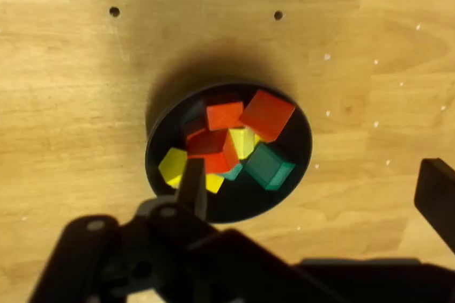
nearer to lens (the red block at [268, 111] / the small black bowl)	the red block
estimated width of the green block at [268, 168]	4.7 centimetres
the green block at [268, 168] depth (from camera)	43.0 centimetres
